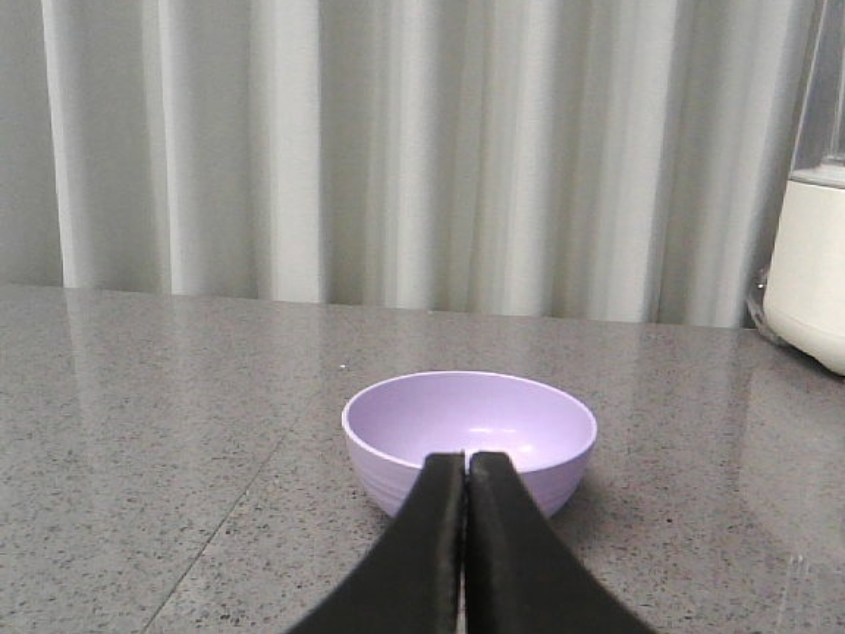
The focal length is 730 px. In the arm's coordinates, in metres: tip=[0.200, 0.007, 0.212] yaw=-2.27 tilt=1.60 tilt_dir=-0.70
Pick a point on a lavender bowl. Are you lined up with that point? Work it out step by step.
Lavender bowl: pixel (470, 418)
Where the gripper would land, going straight down: below the image
Offset right in the image: about 0.010 m
Offset up in the image: about 0.288 m
Image right, in the arm's axes = (cos(yaw), sin(yaw)) = (cos(-2.27), sin(-2.27)) = (-0.644, -0.765)
Image up, in the arm's axes = (-sin(yaw), cos(yaw)) = (0.765, -0.644)
Move = offset right * image right + offset up * image up = 0.010 * (-0.644, -0.765) + 0.288 * (0.765, -0.644) = (0.214, -0.193) m
Goal = tip + move = (0.200, 0.007) + (0.214, -0.193) = (0.414, -0.186) m
Distance to move = sqrt(0.214^2 + (-0.193)^2) = 0.288 m
Lined up (within 0.02 m)? 0.288 >= 0.02, so no
